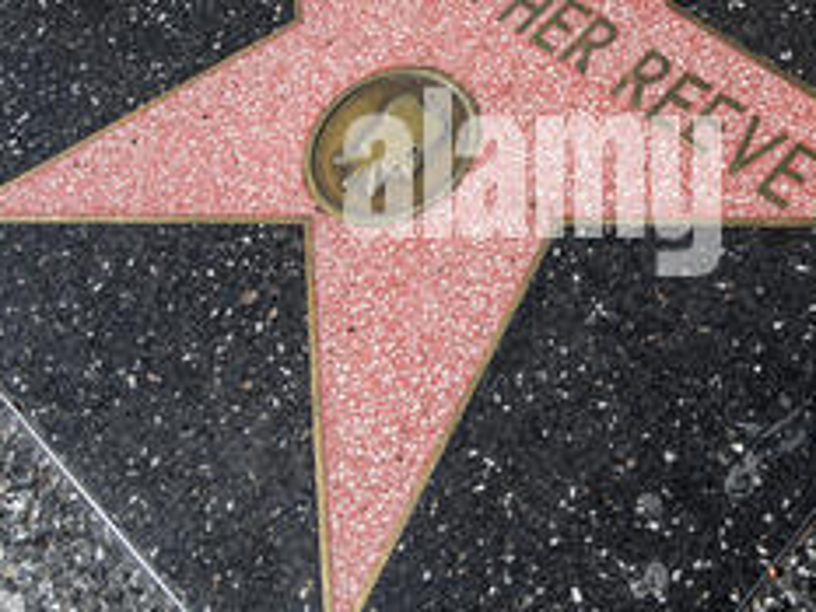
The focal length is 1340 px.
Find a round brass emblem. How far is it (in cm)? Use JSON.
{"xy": [390, 145], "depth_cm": 100.4}
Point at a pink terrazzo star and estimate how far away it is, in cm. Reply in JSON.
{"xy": [520, 68], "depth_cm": 101.4}
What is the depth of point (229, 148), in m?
1.035
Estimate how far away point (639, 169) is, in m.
0.959
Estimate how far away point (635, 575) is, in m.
0.842
